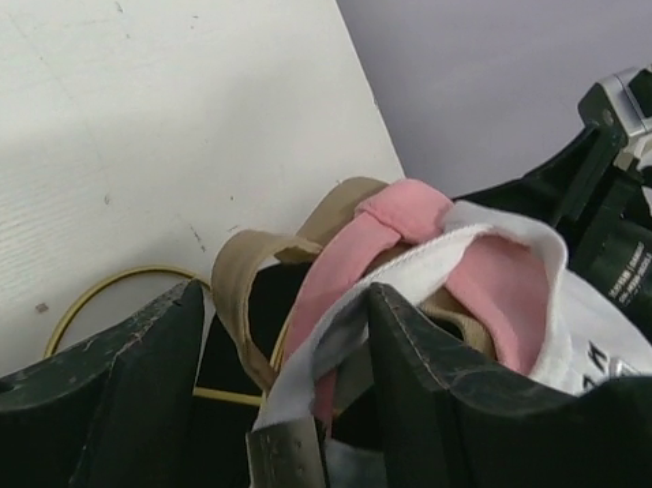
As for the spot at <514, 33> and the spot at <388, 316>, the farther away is the spot at <514, 33>.
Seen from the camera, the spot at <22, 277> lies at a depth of 27.3 cm.
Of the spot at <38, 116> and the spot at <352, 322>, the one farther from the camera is the spot at <38, 116>.
